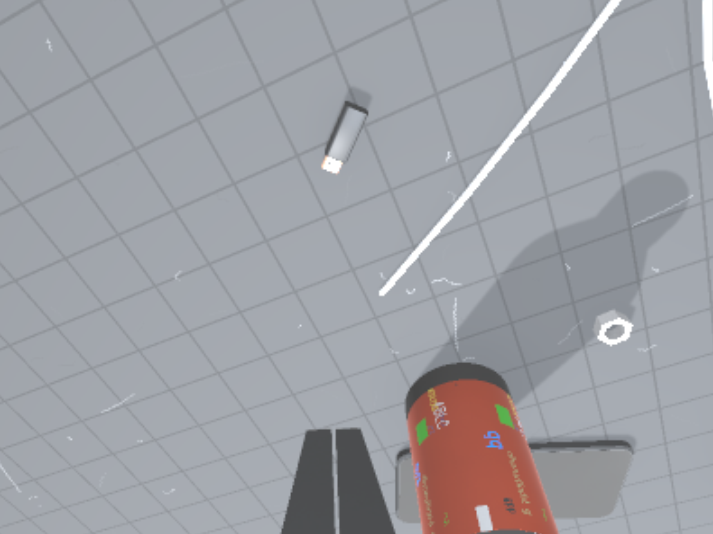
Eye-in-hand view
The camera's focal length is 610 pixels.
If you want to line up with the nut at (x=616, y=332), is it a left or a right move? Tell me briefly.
The answer is right.
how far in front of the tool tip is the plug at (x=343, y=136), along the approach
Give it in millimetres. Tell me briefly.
Looks like 186 mm.
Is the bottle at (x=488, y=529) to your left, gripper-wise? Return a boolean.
False
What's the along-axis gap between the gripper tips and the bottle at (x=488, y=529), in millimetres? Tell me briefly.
Estimated 84 mm.
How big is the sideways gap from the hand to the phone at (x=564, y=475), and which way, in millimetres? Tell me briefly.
Best guess: 160 mm right.
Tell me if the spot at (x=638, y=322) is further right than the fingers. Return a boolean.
True
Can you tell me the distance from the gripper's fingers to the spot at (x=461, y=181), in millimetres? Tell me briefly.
I estimate 206 mm.
